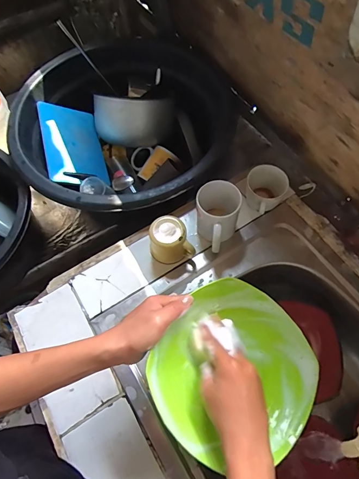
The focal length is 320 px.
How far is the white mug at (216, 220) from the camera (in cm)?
61.3
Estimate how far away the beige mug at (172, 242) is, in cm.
61.2
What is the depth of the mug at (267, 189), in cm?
64.9
